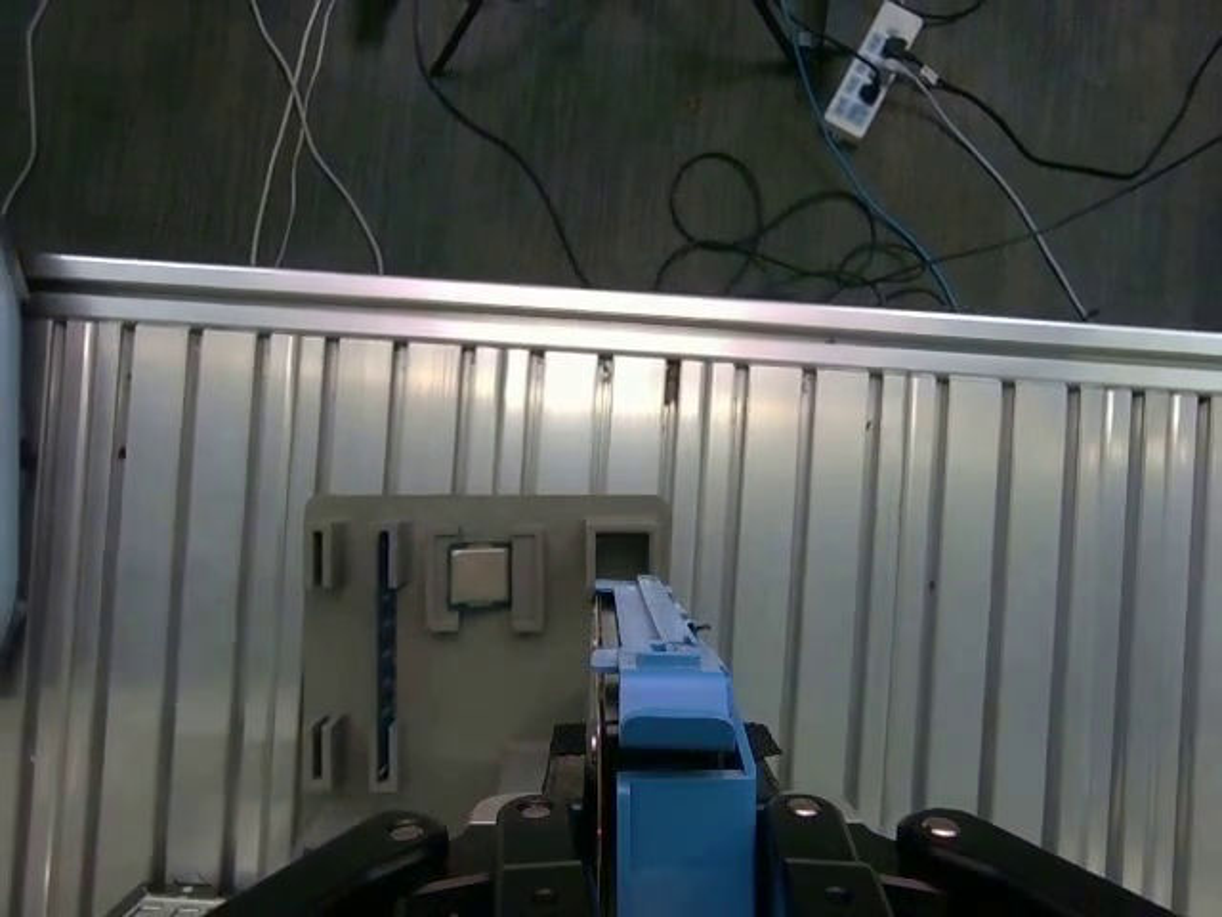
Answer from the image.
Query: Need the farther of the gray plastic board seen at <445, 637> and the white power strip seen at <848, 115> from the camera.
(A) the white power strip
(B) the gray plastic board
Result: (A)
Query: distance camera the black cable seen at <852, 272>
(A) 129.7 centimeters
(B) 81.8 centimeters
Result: (A)
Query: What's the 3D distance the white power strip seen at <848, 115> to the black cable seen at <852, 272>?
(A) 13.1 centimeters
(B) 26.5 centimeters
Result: (B)
